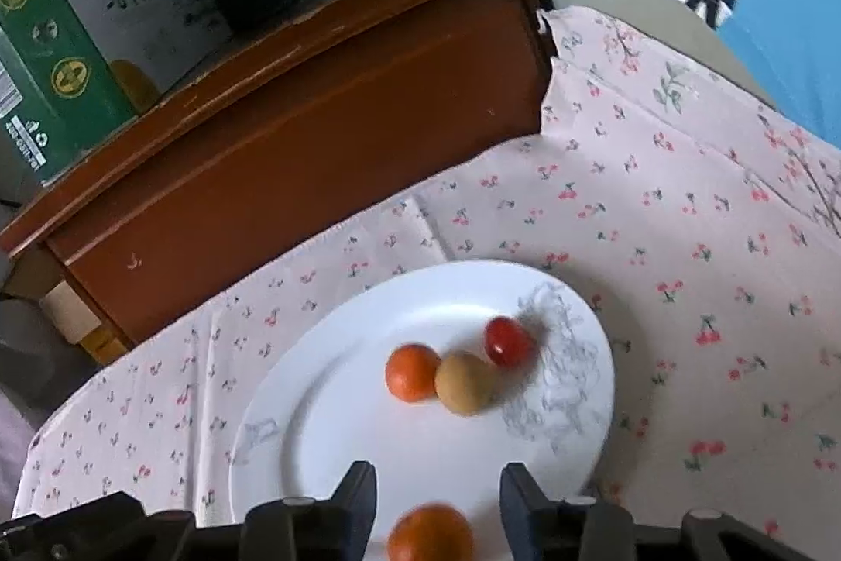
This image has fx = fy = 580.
Q: Gust hitting the cherry-print cloth near 839,369 on its centre-facing side: would it move right or left in the photo?
[A] left
[B] right
A: [B]
Q: Where should a robot be, left or right of the cherry-print cloth near 839,369, to push it away from the side edge of the picture it's nearest?
[A] right
[B] left
A: [A]
